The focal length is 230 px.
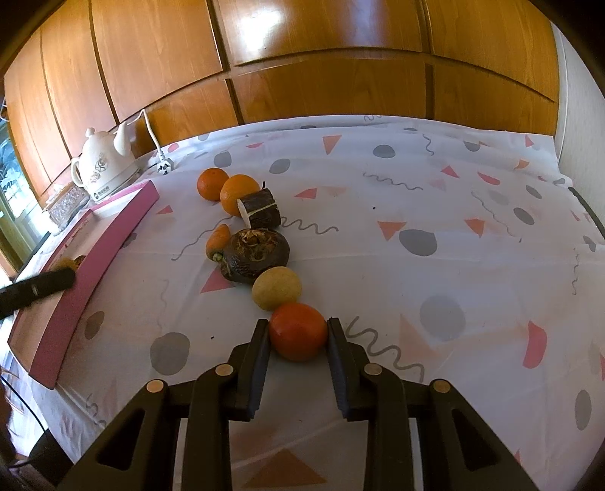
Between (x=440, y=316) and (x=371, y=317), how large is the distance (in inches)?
1.67

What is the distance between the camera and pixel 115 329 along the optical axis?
0.446 ft

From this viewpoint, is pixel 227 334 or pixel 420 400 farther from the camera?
pixel 227 334

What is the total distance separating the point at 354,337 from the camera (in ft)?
0.38

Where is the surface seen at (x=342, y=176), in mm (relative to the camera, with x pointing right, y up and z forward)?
(50, 95, 240)

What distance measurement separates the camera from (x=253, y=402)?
69 millimetres

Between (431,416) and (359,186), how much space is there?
0.21 meters

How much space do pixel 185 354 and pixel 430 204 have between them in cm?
22.9

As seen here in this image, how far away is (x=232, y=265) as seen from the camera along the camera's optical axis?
0.15m

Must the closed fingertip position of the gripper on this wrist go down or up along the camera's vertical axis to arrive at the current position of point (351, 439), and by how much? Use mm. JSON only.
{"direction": "down", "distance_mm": 41}

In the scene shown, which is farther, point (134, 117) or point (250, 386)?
point (134, 117)

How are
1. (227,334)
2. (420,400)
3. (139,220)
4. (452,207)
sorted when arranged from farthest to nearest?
(139,220)
(452,207)
(227,334)
(420,400)

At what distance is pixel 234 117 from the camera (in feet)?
1.33

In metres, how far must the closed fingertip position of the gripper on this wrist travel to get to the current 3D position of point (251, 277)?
0.04

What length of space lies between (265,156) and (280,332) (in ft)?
0.86

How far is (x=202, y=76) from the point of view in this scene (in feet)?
1.09

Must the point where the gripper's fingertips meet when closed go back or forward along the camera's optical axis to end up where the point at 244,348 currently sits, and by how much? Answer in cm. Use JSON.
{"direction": "back", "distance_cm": 3.5}

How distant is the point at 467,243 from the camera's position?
0.15m

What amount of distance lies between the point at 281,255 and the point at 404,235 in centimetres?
9.5

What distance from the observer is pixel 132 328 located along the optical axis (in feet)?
0.45

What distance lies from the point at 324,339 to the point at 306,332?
11 mm

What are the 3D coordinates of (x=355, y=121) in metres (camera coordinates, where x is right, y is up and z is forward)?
(0.104, 0.255, 0.353)

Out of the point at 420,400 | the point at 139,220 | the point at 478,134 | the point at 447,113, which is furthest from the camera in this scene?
the point at 447,113

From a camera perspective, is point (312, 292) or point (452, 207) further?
point (452, 207)

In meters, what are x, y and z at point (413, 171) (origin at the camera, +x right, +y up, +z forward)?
(0.134, 0.107, 0.231)

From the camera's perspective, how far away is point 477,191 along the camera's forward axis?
194 millimetres

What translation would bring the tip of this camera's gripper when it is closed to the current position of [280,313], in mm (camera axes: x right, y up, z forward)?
(-9, 12, -18)
